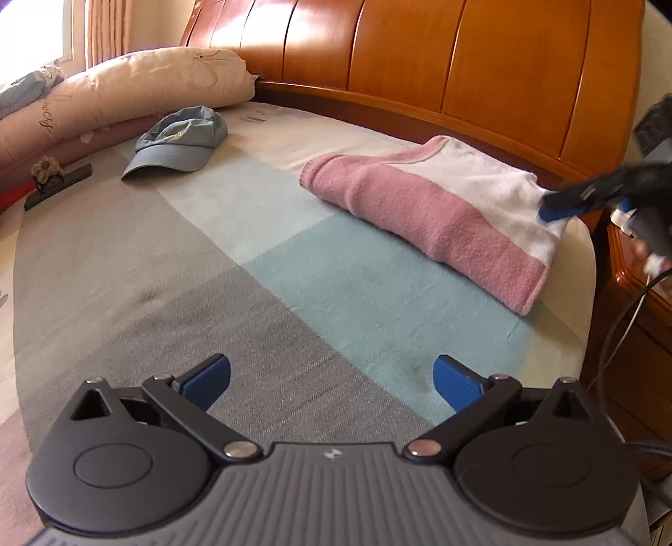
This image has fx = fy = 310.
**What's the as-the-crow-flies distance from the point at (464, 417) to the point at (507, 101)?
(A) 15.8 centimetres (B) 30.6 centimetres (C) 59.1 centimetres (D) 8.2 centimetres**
C

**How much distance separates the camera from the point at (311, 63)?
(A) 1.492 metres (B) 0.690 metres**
B

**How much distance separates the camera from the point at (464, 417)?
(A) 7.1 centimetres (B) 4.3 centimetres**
A

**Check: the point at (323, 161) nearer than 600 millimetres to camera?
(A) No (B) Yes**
B

